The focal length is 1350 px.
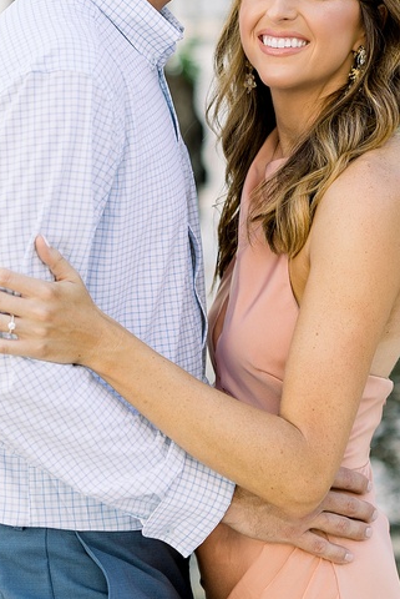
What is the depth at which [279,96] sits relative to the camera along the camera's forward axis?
2.61 m

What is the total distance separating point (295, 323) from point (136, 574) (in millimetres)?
515

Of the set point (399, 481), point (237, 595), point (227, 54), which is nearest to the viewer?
point (237, 595)

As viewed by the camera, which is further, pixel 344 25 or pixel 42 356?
pixel 344 25

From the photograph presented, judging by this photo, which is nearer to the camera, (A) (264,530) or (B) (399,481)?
(A) (264,530)

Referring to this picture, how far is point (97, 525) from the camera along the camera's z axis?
2129 millimetres

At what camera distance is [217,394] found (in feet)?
7.00

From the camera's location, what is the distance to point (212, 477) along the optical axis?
2183 mm

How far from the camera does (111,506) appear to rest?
2.11 m

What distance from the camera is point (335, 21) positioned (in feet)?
8.08

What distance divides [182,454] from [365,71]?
2.73ft

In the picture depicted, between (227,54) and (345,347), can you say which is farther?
(227,54)

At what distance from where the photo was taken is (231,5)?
2.76 m

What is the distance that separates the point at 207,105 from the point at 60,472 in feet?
3.78

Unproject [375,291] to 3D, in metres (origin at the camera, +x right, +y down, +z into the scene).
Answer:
(0.29, -0.01, 2.26)

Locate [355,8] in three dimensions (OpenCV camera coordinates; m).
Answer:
(0.29, -0.54, 2.48)

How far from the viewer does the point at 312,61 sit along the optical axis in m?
2.49

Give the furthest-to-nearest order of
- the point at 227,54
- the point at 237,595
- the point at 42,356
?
the point at 227,54
the point at 237,595
the point at 42,356

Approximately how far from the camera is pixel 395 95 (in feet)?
8.17

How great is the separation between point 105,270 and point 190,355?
0.84ft

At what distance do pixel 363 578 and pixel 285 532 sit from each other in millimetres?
220

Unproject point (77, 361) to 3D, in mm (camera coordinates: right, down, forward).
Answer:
(-184, 93, 2044)

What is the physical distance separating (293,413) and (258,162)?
0.68 metres
